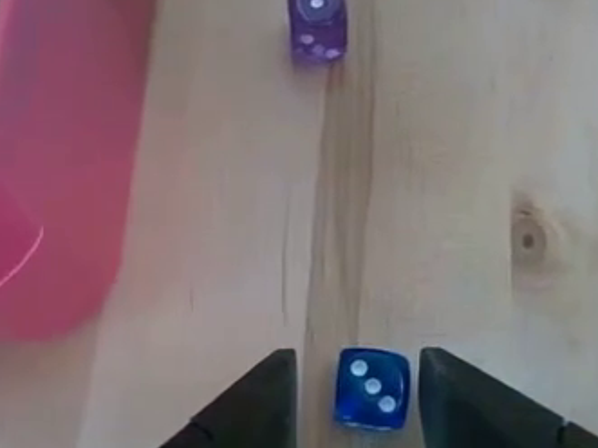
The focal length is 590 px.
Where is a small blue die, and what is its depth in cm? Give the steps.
Position in the image: (373, 376)
Endpoints: (368, 427), (377, 349)
Span in pixels = sqrt((377 - 368)^2 + (427 - 349)^2) = 79 px
True span ≈ 1.4 cm
Distance = focal length * true span / span in pixels = 590 * 1.4 / 79 = 10.5 cm
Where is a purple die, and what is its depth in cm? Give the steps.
Position in the image: (317, 8)
Endpoints: (289, 24), (345, 21)
Span in pixels = sqrt((345 - 289)^2 + (24 - 21)^2) = 56 px
True span ≈ 1.3 cm
Distance = focal length * true span / span in pixels = 590 * 1.3 / 56 = 13.7 cm
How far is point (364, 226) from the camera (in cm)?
13.0
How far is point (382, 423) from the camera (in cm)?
10.9
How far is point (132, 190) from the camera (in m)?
0.13
